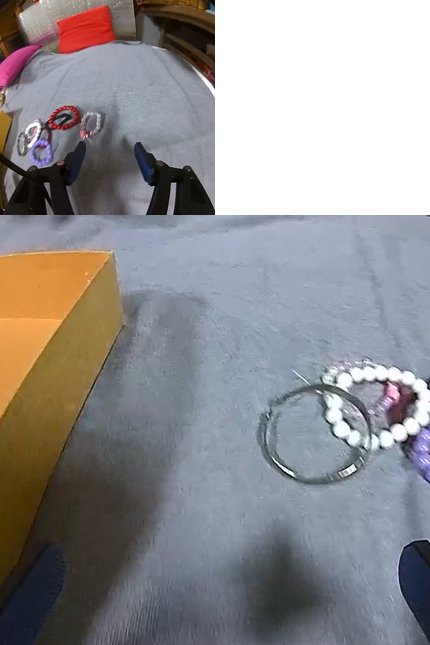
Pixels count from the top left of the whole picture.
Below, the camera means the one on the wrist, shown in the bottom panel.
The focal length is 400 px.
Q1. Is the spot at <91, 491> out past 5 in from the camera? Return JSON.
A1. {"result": true}

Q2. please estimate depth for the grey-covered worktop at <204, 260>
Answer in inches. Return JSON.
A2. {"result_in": 14.2}

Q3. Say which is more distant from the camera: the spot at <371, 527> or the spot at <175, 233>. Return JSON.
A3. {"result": "spot at <175, 233>"}

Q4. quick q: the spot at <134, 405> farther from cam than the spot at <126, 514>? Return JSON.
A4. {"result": true}

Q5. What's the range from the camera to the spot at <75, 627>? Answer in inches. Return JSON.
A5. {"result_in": 6.2}

